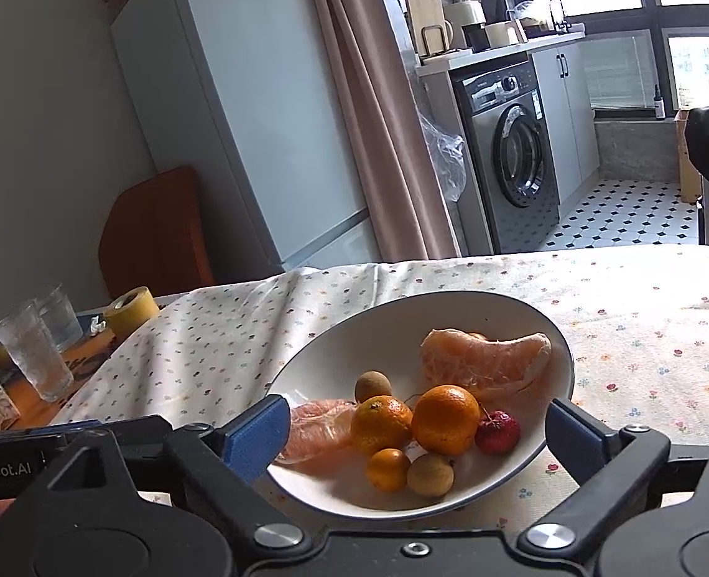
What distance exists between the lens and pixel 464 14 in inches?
70.44

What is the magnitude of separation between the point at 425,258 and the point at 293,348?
967 mm

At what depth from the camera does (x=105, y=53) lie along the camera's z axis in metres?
1.175

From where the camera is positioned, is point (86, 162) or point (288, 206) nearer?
point (288, 206)

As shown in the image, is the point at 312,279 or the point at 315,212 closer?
the point at 312,279

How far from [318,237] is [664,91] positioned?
214.0 centimetres

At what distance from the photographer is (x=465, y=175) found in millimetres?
1525

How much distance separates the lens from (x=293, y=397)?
324 mm

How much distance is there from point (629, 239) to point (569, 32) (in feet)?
4.122

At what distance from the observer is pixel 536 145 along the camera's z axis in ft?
6.042

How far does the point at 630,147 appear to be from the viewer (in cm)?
219.6

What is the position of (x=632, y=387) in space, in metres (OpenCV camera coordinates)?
(0.172, 0.063, 0.249)

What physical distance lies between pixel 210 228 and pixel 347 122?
47.5 centimetres

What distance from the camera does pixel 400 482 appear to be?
23.9cm

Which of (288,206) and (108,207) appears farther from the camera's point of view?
(108,207)

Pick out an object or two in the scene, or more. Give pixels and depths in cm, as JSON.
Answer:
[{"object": "white bowl", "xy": [551, 344], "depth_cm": 26.4}, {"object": "red berry", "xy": [497, 430], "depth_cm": 23.9}, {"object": "small kumquat", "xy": [388, 469], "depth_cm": 24.1}, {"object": "floral tablecloth", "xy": [650, 328], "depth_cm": 28.5}]

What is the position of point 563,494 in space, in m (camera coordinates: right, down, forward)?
(0.107, 0.109, 0.209)

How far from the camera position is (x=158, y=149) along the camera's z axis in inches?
50.52
